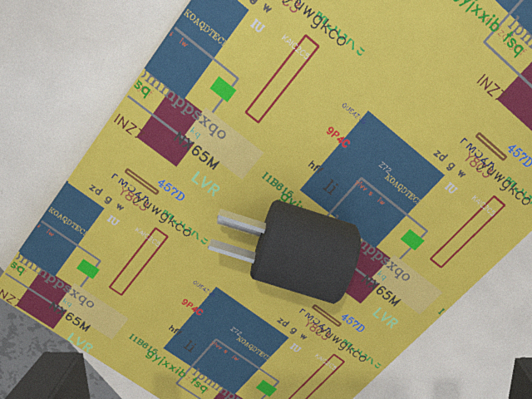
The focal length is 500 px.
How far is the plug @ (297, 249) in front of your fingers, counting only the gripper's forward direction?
Roughly 59 millimetres.

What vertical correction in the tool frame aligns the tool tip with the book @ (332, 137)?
Looks like 43 millimetres up.

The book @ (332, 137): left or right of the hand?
Should be right.

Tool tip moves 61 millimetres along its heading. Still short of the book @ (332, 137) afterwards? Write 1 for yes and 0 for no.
1

